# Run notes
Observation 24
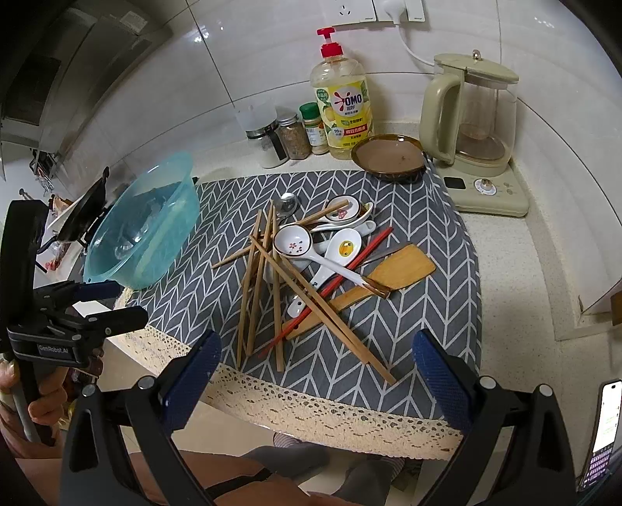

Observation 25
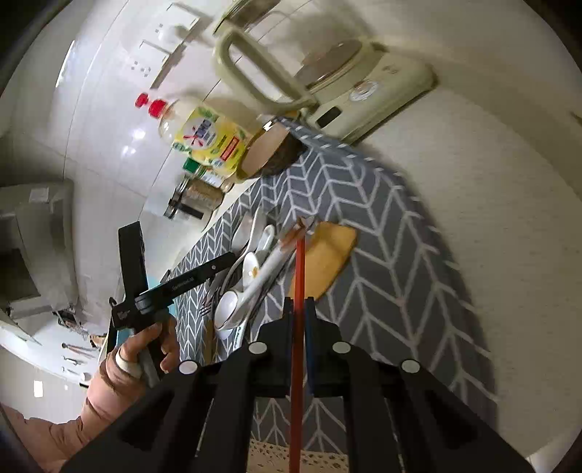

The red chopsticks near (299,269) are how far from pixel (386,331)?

7.2 centimetres

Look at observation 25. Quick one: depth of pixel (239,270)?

29.4 centimetres

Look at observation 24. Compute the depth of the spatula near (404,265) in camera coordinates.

28.0 centimetres

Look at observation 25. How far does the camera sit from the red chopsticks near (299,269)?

14.0 centimetres

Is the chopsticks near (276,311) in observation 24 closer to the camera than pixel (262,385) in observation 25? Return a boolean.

false

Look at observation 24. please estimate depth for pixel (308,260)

32.2 centimetres

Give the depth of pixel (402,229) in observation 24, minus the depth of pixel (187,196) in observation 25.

-9.7 centimetres

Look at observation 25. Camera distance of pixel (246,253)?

26.6 centimetres

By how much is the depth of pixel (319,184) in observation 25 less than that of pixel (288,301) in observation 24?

5.8 centimetres

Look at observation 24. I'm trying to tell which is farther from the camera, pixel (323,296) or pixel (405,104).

pixel (405,104)

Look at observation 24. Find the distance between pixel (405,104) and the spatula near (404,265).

34.6 centimetres

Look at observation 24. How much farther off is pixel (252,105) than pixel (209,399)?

20.1 centimetres

